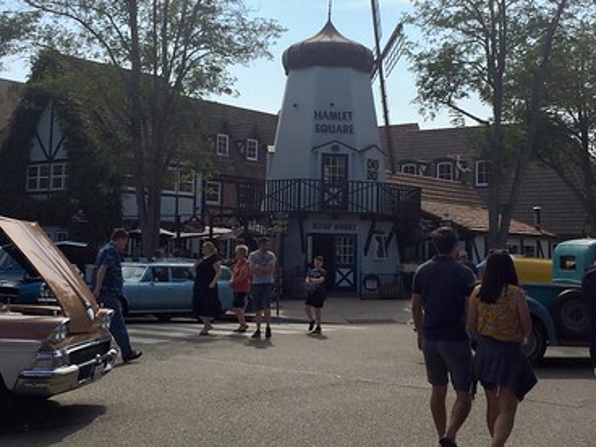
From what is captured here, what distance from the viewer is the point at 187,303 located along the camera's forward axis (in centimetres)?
2237

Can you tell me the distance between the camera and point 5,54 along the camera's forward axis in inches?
1644

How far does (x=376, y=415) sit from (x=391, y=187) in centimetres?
2847

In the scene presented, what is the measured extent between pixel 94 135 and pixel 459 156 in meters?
27.5

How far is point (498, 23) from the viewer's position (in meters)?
31.8

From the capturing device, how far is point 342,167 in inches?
1487

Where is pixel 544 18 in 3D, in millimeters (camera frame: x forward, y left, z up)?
(31700, -8004, 6634)

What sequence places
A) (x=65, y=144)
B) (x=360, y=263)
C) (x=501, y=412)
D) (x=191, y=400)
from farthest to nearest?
(x=65, y=144)
(x=360, y=263)
(x=191, y=400)
(x=501, y=412)

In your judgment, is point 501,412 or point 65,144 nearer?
point 501,412

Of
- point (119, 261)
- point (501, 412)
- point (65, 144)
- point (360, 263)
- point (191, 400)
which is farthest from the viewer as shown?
point (65, 144)

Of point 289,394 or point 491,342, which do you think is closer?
point 491,342

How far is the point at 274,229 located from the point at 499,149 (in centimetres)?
799

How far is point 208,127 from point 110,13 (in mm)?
5387

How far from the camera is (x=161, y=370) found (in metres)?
12.6

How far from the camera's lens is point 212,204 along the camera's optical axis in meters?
47.9

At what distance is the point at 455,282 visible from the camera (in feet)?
25.3

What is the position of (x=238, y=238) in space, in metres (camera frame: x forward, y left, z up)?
(36.94, 2.21, -0.57)

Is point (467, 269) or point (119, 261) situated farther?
point (119, 261)

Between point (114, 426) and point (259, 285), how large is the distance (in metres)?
8.85

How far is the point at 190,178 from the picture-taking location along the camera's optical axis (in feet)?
115

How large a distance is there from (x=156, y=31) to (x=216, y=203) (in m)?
18.6

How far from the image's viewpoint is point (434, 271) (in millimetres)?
7793

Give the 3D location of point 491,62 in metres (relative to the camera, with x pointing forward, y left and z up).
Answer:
(32.24, -6.36, 5.30)
